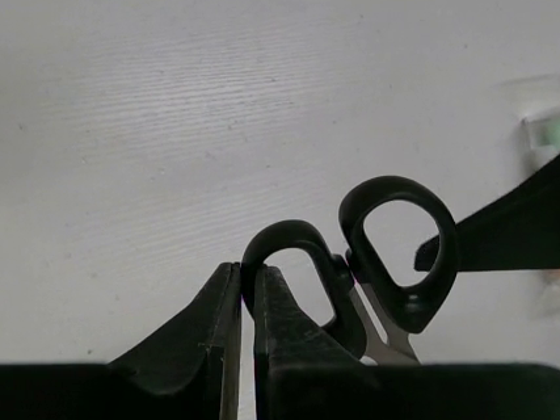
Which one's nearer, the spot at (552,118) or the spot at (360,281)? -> The spot at (360,281).
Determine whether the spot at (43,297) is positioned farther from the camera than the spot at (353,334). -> Yes.
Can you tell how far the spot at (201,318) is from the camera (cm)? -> 10 centimeters.
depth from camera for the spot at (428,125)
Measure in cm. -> 42 centimeters.
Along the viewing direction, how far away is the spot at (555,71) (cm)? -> 48 centimeters.
